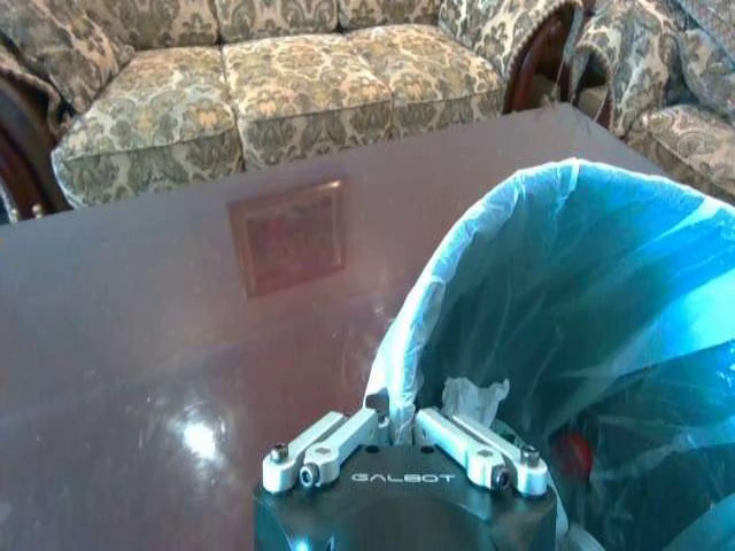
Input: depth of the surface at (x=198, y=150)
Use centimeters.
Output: 116.7
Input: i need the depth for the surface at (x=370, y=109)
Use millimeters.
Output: 1323
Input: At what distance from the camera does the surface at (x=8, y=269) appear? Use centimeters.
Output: 68.9
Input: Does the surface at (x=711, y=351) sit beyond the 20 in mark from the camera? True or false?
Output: false
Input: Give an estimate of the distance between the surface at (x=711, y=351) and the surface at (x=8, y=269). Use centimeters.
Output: 100.4
